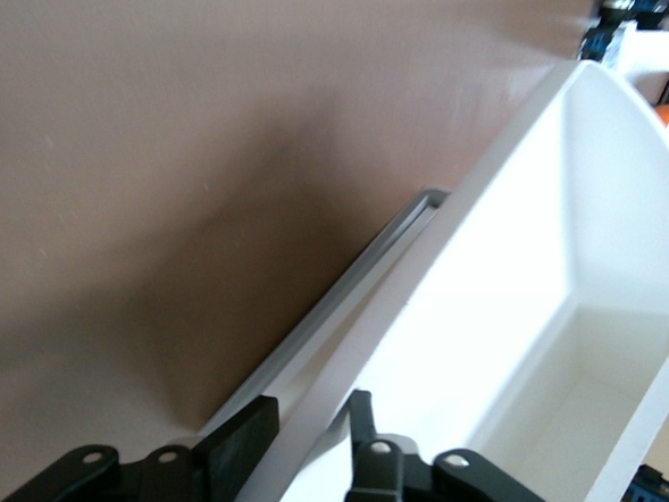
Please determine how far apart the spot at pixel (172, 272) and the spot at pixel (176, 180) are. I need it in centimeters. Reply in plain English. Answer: About 5.6 cm, straight-line.
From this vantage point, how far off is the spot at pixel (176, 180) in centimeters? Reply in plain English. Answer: The depth is 23.6 cm.
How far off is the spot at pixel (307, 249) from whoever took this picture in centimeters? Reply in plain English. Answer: 32.1 cm.
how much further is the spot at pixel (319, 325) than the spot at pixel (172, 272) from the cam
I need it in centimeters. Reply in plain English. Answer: 7.5 cm, approximately.
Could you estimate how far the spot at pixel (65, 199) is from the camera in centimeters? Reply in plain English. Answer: Roughly 20.4 cm from the viewpoint.
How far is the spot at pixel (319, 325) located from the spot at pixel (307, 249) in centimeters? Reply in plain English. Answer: Roughly 5.9 cm in a straight line.
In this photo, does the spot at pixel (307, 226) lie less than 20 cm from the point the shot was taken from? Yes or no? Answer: No.
